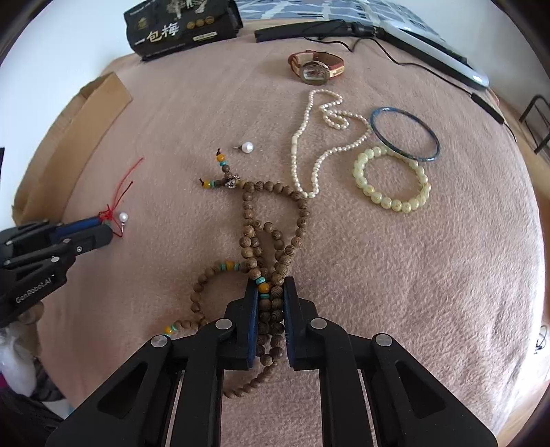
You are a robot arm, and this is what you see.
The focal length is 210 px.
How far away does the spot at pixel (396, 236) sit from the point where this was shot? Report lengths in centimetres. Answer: Roughly 11.9 centimetres.
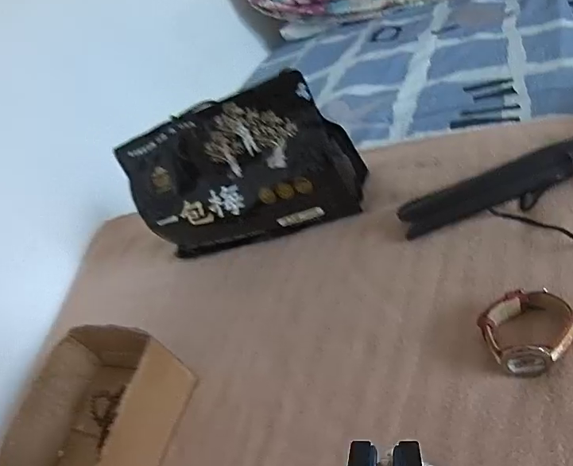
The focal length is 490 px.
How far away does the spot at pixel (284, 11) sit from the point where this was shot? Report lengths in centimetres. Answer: Roughly 103.9 centimetres.
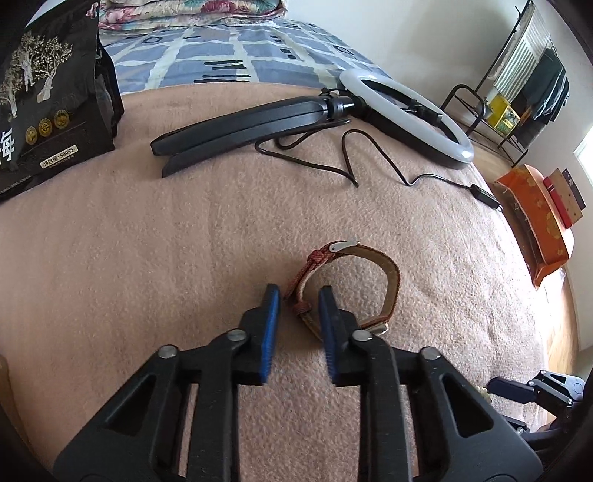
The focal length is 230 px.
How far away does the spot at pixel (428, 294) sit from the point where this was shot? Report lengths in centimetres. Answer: Roughly 14.4 centimetres.
